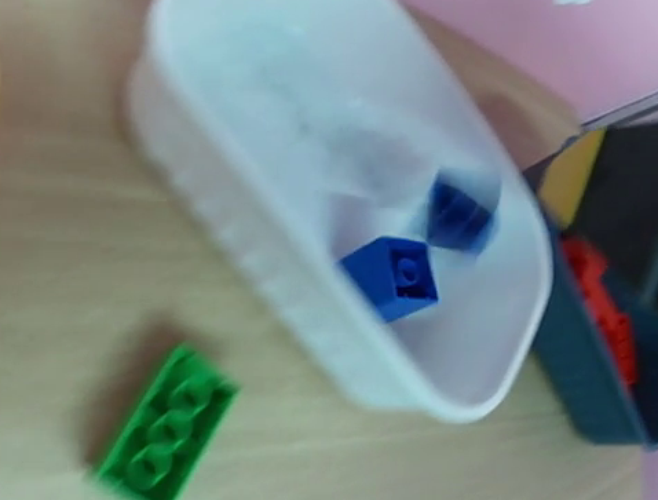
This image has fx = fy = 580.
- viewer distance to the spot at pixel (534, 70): 0.544 m
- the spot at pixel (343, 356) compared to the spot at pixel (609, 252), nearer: The spot at pixel (609, 252)
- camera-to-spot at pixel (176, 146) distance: 0.230 m
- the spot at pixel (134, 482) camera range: 0.191 m
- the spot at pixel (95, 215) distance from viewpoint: 0.232 m
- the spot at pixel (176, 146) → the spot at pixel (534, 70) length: 0.438 m
